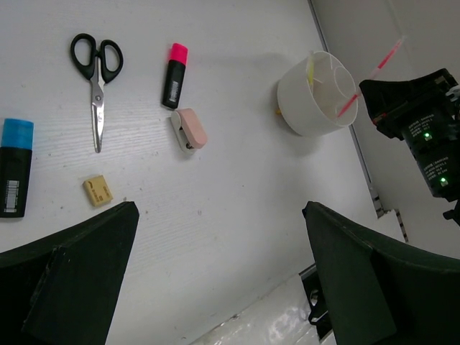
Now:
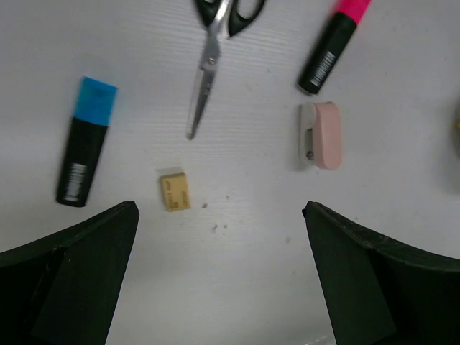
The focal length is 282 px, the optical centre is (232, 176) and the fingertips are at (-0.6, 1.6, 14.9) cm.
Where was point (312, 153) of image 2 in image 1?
[188, 143]
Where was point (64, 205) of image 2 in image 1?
[5, 218]
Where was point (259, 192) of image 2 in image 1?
[163, 180]
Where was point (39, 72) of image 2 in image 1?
out of view
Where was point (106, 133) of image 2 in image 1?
[31, 155]
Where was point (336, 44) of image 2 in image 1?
[177, 76]
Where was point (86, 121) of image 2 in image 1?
[14, 147]
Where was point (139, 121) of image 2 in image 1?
[56, 146]
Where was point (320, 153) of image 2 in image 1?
[192, 138]
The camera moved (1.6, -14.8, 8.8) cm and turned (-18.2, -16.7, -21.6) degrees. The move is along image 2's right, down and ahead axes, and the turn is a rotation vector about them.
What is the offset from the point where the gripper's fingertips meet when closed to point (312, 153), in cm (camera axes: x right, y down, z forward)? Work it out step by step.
Match in image 1: (188, 143)
Lens distortion: small
Corrected for the turn = (188, 143) rotated by (18.2, 16.7, 21.6) degrees = (304, 47)
Disparity in y = 47 - 153 = -106 px
Pixels from centre = 47 - 176 = -129 px
Depth = (focal length * move down - pixels from centre * move ahead) / disparity = (282 * (-14.8) - (-129) * 8.8) / (-106) = (-4173.6 - (-1135.2)) / (-106) = -3038.4 / (-106) = 28.7 cm
Right of the camera = (x - centre x) * depth / focal length = (312 - 232) * 28.7 / 282 = 8.1 cm
Down from the camera = (y - centre y) * depth / focal length = (153 - 176) * 28.7 / 282 = -2.3 cm
From the fingertips = (right, down, depth) - fingertips = (8.1, -2.3, 28.7) - (-0.6, 1.6, 14.9) = (8.7, -3.9, 13.8) cm
Between the fingers? no
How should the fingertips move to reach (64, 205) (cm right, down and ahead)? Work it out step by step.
Match in image 1: (5, 218)
Lens distortion: small
Corrected for the turn = (5, 218) rotated by (18.2, 16.7, 21.6) degrees = (126, 67)
Disparity in y = 67 - 205 = -138 px
Pixels from centre = 67 - 176 = -109 px
Depth = (focal length * move down - pixels from centre * move ahead) / disparity = (282 * (-14.8) - (-109) * 8.8) / (-138) = (-4173.6 - (-959.2)) / (-138) = -3214.4 / (-138) = 23.3 cm
Right of the camera = (x - centre x) * depth / focal length = (64 - 232) * 23.3 / 282 = -13.9 cm
Down from the camera = (y - centre y) * depth / focal length = (205 - 176) * 23.3 / 282 = 2.4 cm
From the fingertips = (right, down, depth) - fingertips = (-13.9, 2.4, 23.3) - (-0.6, 1.6, 14.9) = (-13.3, 0.8, 8.4) cm
Between the fingers? no
